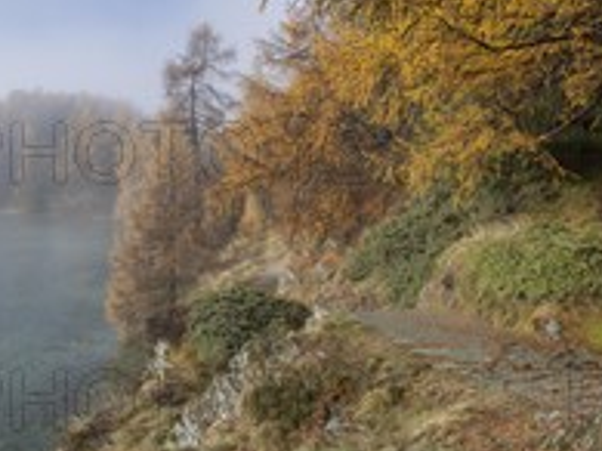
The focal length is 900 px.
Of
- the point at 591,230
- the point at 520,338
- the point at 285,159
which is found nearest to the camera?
the point at 520,338

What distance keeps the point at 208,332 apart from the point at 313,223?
8826 millimetres

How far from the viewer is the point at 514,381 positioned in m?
9.38

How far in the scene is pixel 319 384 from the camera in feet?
34.8

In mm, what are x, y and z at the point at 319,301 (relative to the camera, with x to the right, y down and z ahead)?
(396, 1692, 20154)

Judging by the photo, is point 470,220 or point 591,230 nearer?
point 591,230

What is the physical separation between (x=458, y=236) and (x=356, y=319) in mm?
4983

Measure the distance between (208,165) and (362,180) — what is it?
62.8 ft

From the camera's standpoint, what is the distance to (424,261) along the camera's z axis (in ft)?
57.8

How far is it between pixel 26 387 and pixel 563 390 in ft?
67.3

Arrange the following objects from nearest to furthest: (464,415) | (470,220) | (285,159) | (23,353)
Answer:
(464,415), (470,220), (285,159), (23,353)

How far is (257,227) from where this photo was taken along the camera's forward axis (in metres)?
41.2

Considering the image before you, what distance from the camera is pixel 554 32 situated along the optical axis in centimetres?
1273

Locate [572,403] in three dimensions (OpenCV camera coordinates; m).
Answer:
(2.49, 1.63, 8.39)

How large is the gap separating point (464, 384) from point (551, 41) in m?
5.27

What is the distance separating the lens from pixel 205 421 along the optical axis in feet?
42.8

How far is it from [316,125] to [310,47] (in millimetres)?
2486

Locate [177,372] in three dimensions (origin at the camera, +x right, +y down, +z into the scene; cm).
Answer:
(-289, 341, 2077)

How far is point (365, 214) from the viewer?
26326 mm

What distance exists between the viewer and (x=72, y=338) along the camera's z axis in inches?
1299

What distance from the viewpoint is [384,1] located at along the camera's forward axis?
7.59 metres

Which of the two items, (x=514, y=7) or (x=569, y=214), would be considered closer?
(x=514, y=7)

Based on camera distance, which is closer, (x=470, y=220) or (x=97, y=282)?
(x=470, y=220)
